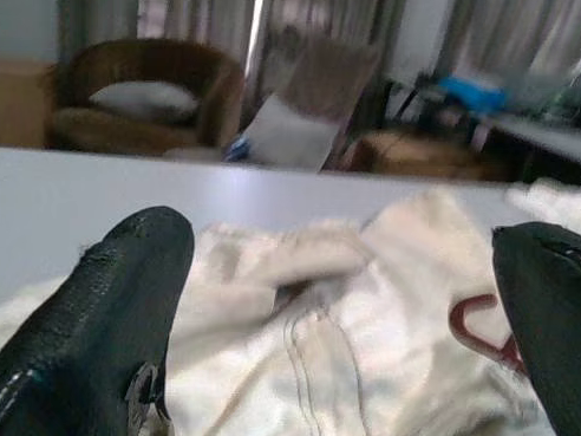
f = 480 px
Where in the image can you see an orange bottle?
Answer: I can't answer that: there isn't an orange bottle in the photo.
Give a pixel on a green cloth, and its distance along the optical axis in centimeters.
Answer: This photo doesn't show any green cloth.
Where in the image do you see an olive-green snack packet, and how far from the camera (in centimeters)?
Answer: I can't spot any olive-green snack packet.
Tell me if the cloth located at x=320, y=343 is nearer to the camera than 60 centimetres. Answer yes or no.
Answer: Yes.
